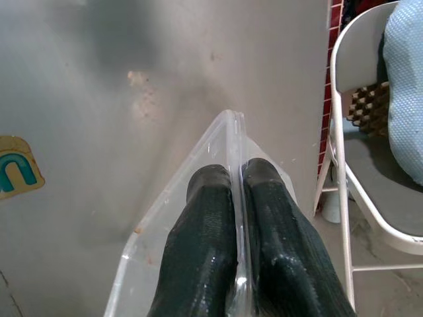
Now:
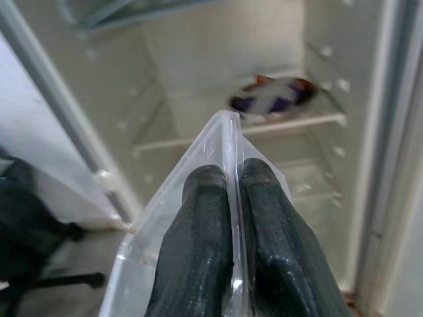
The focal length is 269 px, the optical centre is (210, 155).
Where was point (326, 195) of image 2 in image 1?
hidden
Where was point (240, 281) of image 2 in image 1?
moved
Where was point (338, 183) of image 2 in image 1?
hidden
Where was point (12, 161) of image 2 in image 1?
out of view
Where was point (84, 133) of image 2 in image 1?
out of view
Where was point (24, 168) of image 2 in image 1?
out of view
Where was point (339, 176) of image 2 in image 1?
hidden
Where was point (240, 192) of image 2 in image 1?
on the gripper
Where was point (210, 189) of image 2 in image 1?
on the gripper
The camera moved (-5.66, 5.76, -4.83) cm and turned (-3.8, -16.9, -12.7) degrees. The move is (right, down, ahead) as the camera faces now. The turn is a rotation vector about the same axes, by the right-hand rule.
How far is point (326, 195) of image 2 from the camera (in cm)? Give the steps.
Match in image 1: hidden, so can't triangulate
Depth by eye ≈ 55.3 cm
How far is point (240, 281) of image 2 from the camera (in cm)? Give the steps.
Match in image 1: it moved, so can't triangulate
Depth by eye ≈ 6.6 cm
